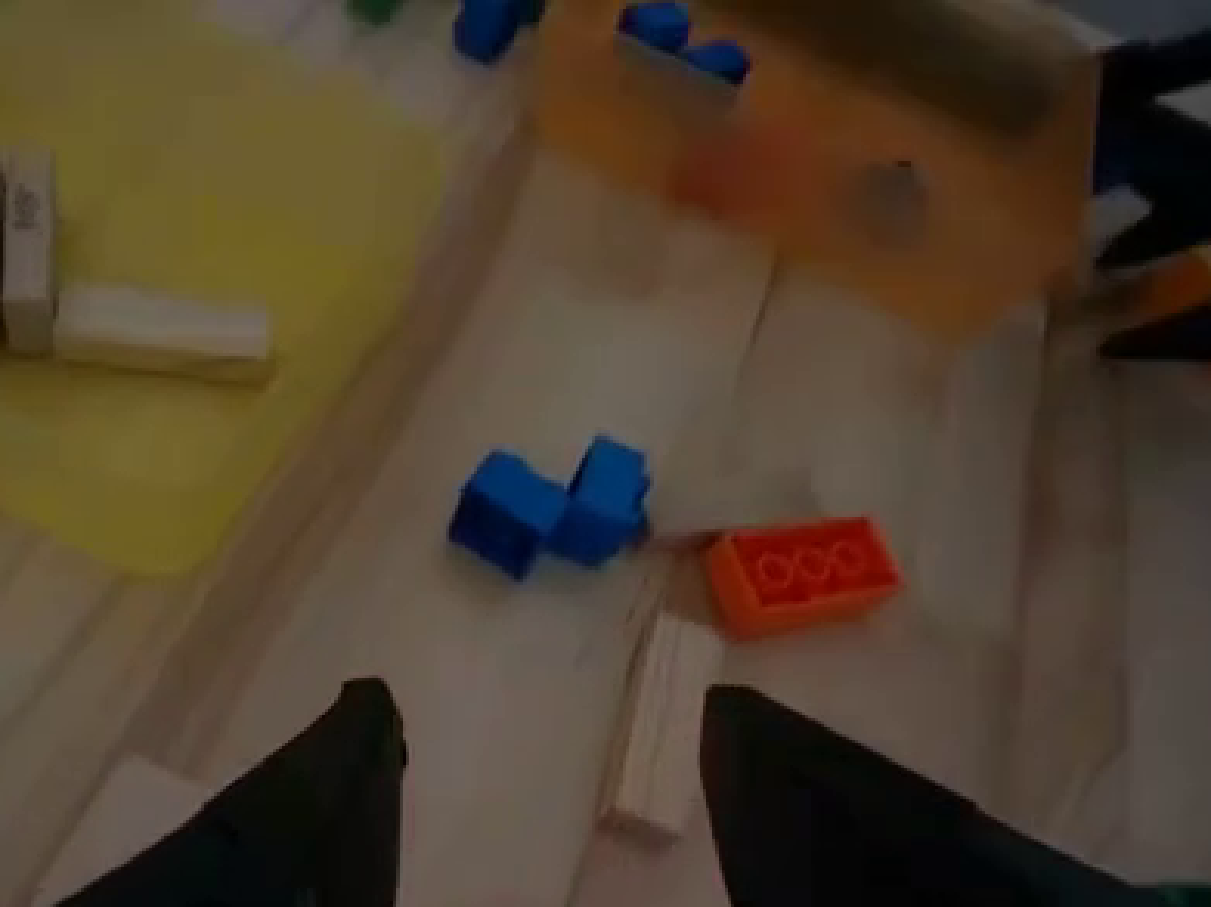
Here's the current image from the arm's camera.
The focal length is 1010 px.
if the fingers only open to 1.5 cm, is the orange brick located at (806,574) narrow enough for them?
No.
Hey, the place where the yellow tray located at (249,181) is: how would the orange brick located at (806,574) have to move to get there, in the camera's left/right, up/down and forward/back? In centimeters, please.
left 21 / up 16 / forward 5
